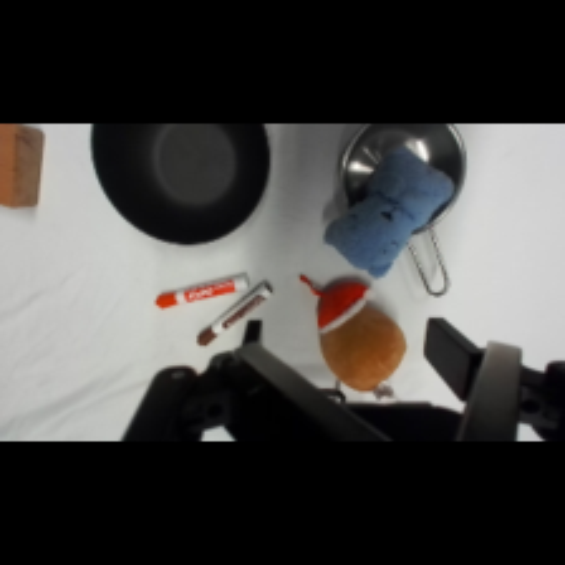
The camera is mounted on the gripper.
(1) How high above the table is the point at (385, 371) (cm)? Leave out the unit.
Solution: 7.9
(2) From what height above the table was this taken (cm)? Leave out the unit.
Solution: 38.9
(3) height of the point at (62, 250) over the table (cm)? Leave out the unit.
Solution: 0.0
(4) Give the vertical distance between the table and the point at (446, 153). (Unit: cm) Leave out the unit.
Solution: 3.0
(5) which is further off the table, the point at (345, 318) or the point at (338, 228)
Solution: point at (338, 228)
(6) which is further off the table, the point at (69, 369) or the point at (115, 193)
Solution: point at (115, 193)
